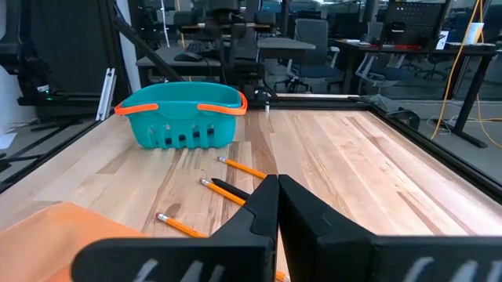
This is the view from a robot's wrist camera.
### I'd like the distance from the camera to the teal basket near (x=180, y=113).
44.6 centimeters.

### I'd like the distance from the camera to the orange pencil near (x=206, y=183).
39.7 centimeters.

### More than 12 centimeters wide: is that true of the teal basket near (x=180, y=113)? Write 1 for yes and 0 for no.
1

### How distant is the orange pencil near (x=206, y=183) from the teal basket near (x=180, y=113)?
13.7 centimeters.

